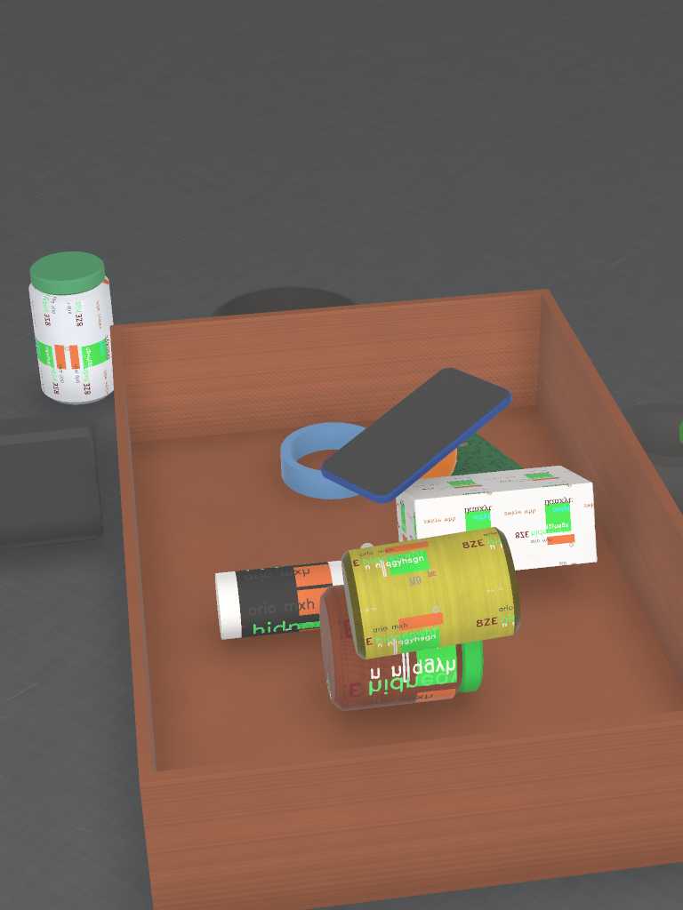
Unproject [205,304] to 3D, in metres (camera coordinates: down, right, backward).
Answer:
(-0.162, -0.146, -1.781)

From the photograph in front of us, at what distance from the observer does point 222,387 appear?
4.971ft

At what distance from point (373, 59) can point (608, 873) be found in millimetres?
1663

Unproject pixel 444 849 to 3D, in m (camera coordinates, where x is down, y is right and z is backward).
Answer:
(0.245, 0.064, -1.031)

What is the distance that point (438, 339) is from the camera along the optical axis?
1522 mm

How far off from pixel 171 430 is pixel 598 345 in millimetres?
453

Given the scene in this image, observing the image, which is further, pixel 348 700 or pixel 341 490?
pixel 341 490

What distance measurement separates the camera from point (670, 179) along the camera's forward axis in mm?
2054

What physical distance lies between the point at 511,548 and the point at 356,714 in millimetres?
184

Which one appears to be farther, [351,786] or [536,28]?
[536,28]

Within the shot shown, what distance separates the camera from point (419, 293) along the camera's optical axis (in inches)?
70.58

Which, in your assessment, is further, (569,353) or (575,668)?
(569,353)

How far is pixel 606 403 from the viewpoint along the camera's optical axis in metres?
1.337

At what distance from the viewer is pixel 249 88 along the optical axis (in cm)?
238.1

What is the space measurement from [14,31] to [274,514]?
1491mm

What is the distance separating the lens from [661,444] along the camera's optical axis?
148.5cm

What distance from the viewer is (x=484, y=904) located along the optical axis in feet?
3.415
